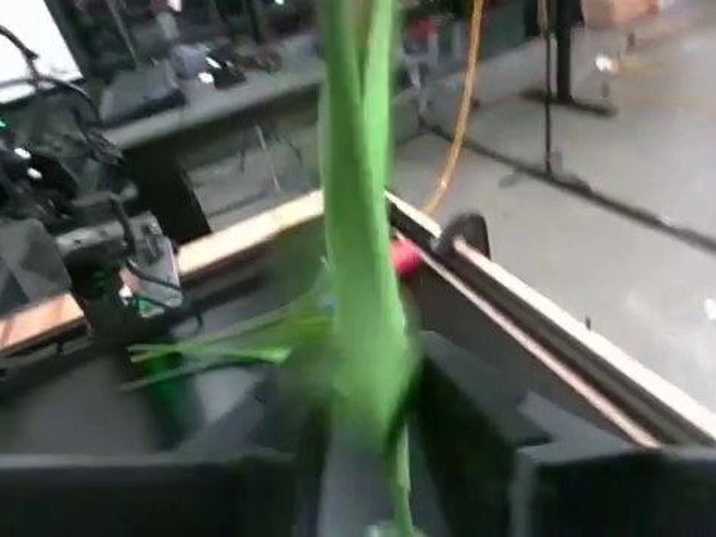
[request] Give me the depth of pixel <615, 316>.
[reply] ~160.2 cm.
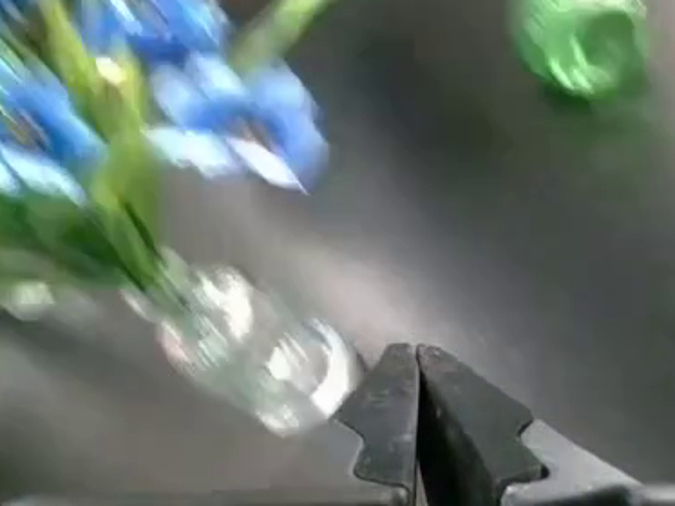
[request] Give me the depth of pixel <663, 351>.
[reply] ~25.8 cm.
